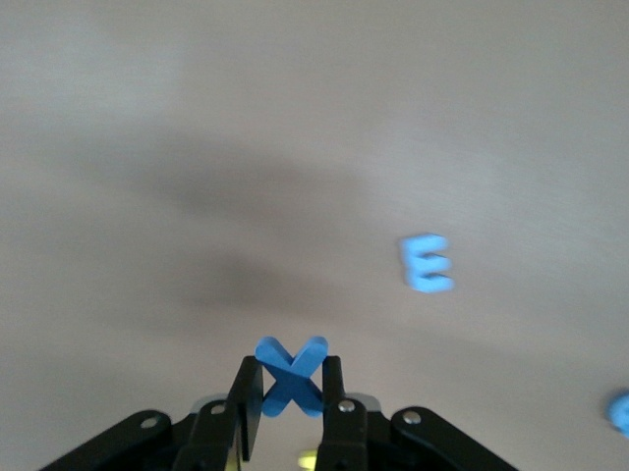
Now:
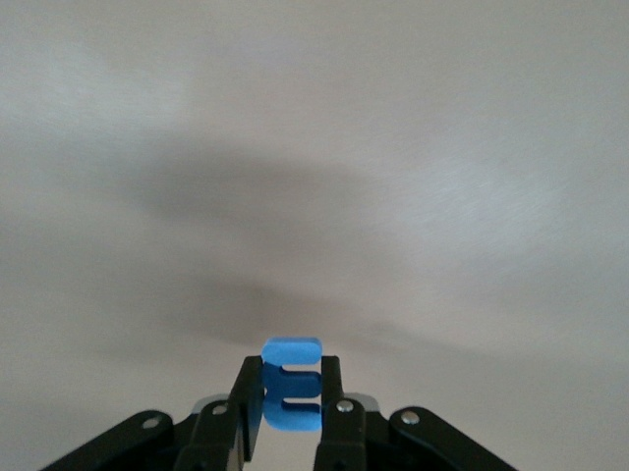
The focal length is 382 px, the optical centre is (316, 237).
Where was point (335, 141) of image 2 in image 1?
[282, 93]
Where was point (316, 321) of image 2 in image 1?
[273, 252]
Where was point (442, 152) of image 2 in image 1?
[374, 99]
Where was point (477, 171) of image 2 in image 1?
[405, 115]
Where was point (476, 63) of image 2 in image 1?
[400, 19]
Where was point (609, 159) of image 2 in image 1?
[520, 100]
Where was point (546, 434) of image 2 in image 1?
[476, 346]
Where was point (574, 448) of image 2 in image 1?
[500, 358]
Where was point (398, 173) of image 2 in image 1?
[337, 119]
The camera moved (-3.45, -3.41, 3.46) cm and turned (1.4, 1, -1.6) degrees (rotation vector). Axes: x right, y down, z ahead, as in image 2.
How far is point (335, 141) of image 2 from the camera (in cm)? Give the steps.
Match in image 1: (282, 93)
Lens distortion: small
Corrected for the turn = (282, 93) rotated by (-1.4, -1, 1.6) degrees = (279, 102)
Disparity in x = 279 - 335 = -56 px
Pixels from centre = 279 - 316 = -37 px
Depth = (focal length * move right - pixels from centre * move ahead) / disparity = (382 * (-3.45) - (-37) * 3.46) / (-56) = (-1317.9 - (-128.02)) / (-56) = -1189.88 / (-56) = 21.2 cm
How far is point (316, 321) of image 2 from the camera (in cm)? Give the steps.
Match in image 1: (273, 252)
Lens distortion: small
Corrected for the turn = (273, 252) rotated by (-1.4, -1, 1.6) degrees = (266, 260)
Disparity in y = 260 - 321 = -61 px
Pixels from centre = 260 - 237 = 23 px
Depth = (focal length * move down - pixels from centre * move ahead) / disparity = (382 * (-3.41) - 23 * 3.46) / (-61) = (-1302.62 - 79.58) / (-61) = -1382.2 / (-61) = 22.7 cm
